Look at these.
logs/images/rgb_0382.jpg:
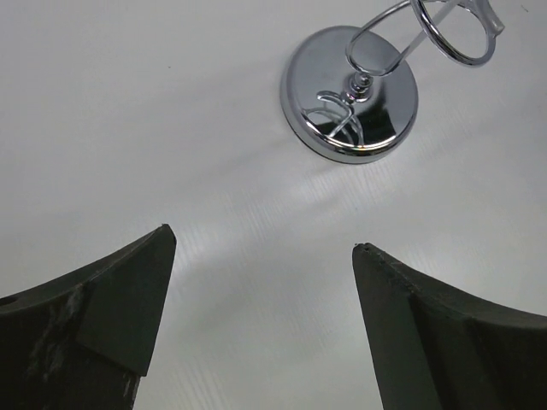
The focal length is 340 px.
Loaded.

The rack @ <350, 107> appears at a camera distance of 13 inches.
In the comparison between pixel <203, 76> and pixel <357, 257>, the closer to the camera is pixel <357, 257>.
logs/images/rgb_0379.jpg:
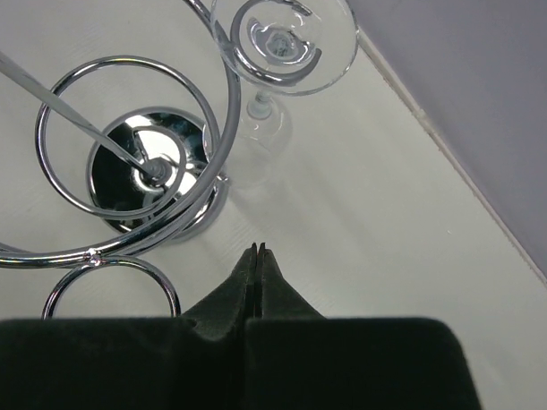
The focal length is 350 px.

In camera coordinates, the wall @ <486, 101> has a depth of 14 inches.
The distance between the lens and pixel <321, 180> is 16 inches.
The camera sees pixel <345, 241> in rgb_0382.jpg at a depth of 13 inches.
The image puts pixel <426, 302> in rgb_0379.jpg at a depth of 15 inches.
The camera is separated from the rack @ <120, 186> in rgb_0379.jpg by 14 inches.
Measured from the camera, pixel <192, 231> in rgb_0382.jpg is 12 inches away.
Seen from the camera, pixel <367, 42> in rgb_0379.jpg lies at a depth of 17 inches.
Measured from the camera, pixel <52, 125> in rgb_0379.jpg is 15 inches away.
